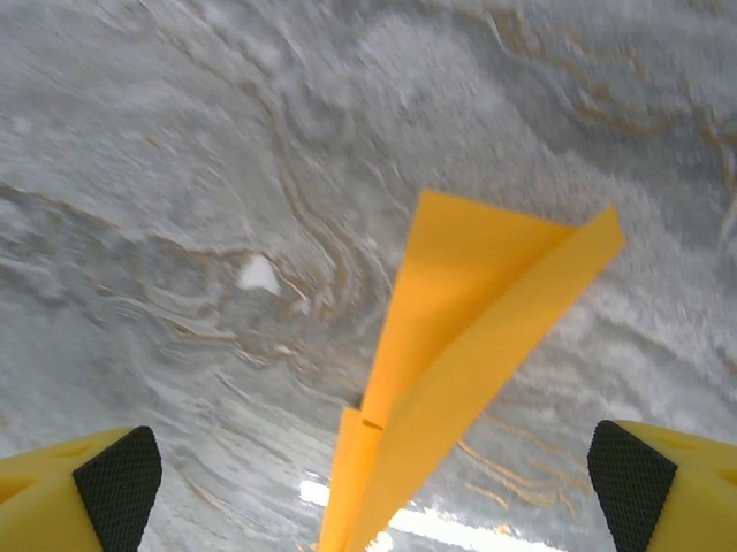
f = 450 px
| farther from viewpoint point (281, 116) vs point (721, 238) | point (281, 116) |
| farther from viewpoint point (592, 408) vs point (686, 491) | point (592, 408) |
| farther from viewpoint point (615, 196) vs point (340, 270) | point (340, 270) |
| camera depth of point (431, 454) | 18.8 centimeters |
